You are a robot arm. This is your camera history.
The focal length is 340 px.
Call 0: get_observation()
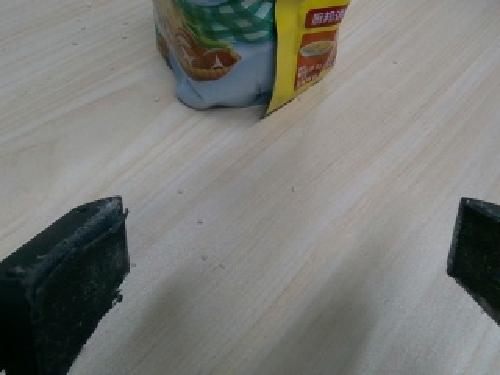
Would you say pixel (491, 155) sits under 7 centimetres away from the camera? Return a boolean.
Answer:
false
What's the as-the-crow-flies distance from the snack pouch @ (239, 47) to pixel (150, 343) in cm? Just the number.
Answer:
10.2
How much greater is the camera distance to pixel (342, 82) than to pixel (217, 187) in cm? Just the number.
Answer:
3.3
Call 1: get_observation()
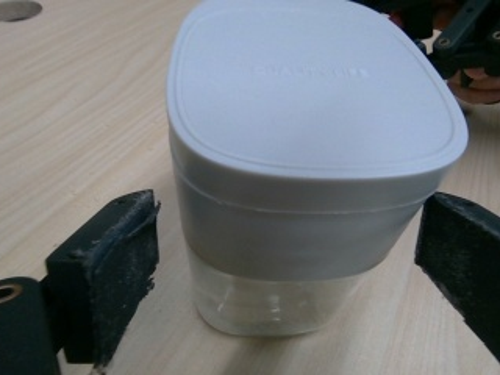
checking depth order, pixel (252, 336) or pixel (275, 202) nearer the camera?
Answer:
pixel (275, 202)
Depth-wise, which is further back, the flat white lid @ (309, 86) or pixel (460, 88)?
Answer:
pixel (460, 88)
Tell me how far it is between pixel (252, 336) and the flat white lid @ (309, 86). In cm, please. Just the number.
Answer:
11.6
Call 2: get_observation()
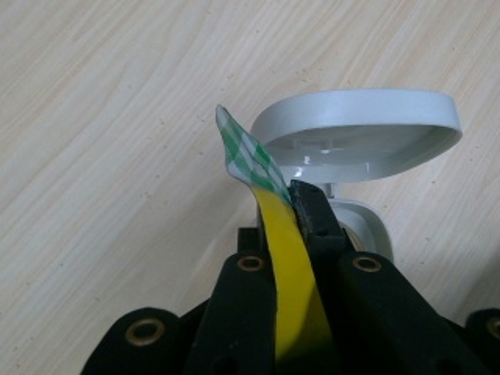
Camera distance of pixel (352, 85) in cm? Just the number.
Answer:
29.4
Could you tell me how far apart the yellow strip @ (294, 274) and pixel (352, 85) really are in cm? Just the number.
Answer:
26.0
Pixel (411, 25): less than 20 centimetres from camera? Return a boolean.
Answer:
false
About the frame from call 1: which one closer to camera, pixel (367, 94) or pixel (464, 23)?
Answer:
pixel (367, 94)
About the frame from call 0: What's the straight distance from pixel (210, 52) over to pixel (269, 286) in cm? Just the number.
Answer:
8.5
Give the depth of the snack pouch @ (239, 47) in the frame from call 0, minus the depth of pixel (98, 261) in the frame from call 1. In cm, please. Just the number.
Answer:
5.0
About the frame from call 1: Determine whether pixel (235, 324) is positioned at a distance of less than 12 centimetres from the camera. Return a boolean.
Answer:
false
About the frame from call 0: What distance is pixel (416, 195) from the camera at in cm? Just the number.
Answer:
14.0
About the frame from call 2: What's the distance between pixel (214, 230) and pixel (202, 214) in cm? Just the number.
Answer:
1.6
